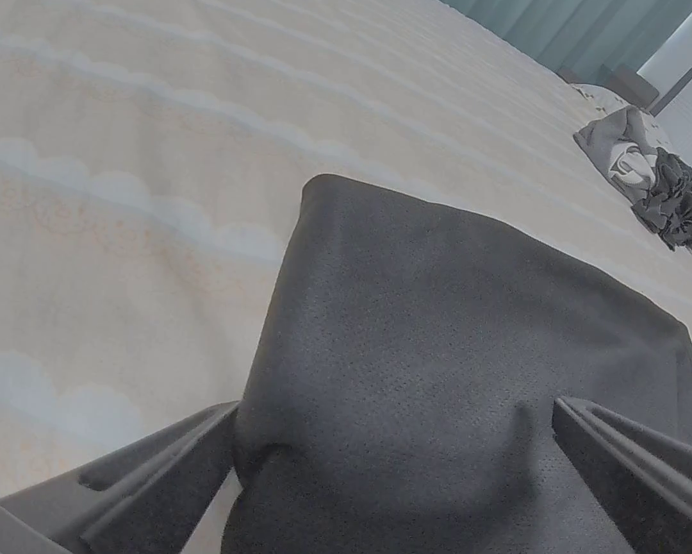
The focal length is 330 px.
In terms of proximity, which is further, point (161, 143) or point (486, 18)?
point (486, 18)

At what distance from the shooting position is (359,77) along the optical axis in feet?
0.805

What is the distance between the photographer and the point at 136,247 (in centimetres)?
11.0

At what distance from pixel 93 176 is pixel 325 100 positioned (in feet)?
0.489

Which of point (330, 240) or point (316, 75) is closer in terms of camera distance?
point (330, 240)

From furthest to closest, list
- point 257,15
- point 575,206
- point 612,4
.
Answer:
point 612,4, point 575,206, point 257,15

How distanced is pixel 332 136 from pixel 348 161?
22 mm

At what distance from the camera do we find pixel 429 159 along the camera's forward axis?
21.5 centimetres

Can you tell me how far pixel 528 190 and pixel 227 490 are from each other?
292 millimetres

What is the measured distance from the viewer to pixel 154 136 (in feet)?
0.453

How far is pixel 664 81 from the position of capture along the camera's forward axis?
93.9 centimetres

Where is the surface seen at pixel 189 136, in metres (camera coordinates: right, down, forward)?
(-0.077, -0.065, 0.146)

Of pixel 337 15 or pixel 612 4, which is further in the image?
pixel 612 4

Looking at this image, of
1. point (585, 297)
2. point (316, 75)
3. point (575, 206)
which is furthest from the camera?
point (575, 206)

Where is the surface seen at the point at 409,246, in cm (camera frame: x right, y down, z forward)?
(2.7, -1.3, 13.9)

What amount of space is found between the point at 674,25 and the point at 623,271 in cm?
185.9

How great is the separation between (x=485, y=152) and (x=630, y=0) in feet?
5.601

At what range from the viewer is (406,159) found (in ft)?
0.668

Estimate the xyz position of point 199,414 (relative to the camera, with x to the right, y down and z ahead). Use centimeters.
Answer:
(-4.0, 3.7, 8.5)

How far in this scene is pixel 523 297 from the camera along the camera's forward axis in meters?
0.145

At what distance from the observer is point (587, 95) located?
94.8 centimetres

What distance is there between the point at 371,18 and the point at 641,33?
5.523ft

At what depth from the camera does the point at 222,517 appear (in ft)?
0.276
